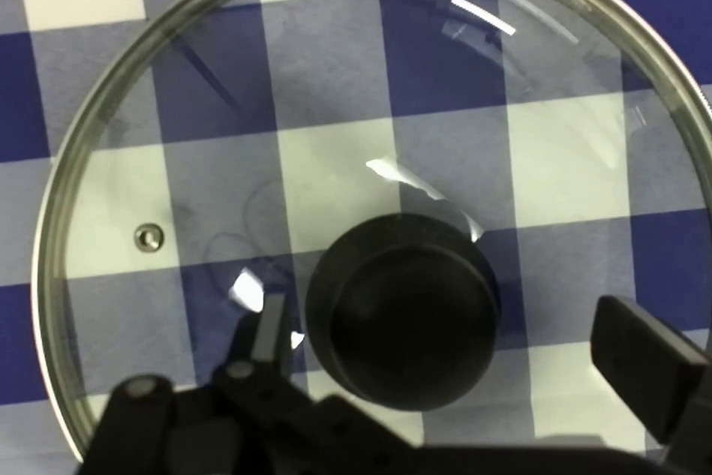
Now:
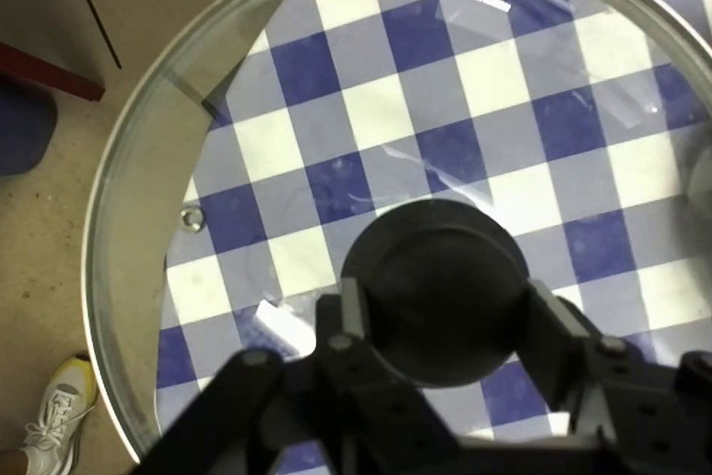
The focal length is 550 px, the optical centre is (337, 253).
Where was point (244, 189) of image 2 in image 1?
[8, 43]
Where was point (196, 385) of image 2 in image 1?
out of view
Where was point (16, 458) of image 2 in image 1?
out of view
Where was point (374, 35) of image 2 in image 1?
out of view
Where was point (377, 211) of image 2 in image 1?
[276, 135]
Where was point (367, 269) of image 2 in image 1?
moved
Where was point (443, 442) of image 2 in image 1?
on the gripper
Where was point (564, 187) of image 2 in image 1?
[642, 148]
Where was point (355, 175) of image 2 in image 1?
[243, 55]
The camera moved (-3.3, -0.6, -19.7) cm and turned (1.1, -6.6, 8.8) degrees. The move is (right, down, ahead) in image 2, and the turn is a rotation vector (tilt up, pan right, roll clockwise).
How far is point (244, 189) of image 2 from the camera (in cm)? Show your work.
In image 1: (8, 43)
Lens distortion: small
Corrected for the turn = (8, 43) rotated by (-1.1, 6.6, -8.8) degrees = (65, 112)
Parallax in x = 65 - 244 = -179 px
Pixels from centre = 65 - 337 = -272 px
Depth = (focal length · move right - pixels from centre · move ahead) / parallax = (550 · (-3.3) - (-272) · (-19.7)) / (-179) = (-1815 - 5358.4) / (-179) = -7173.4 / (-179) = 40.1 cm
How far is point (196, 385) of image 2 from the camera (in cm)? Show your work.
In image 1: out of view, so can't triangulate
Depth ≈ 42.2 cm
